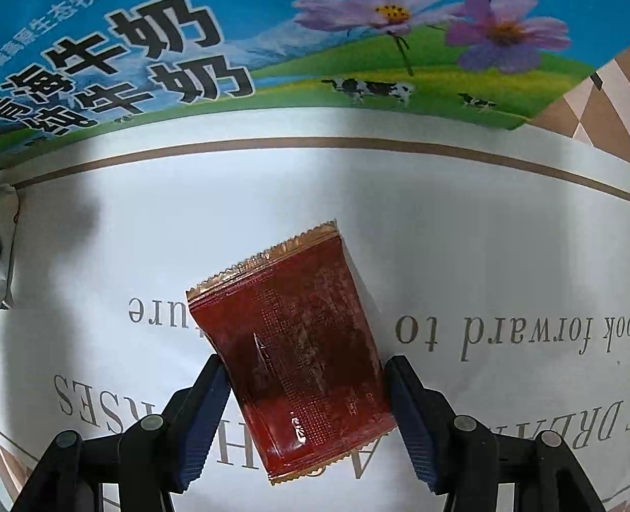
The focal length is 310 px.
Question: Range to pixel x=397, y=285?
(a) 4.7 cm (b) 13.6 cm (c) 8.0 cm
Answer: (b)

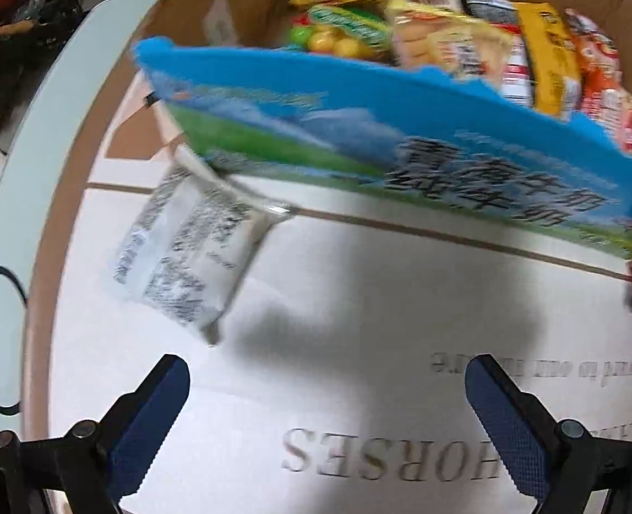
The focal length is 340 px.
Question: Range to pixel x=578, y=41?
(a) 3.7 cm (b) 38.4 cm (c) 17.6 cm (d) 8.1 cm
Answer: (c)

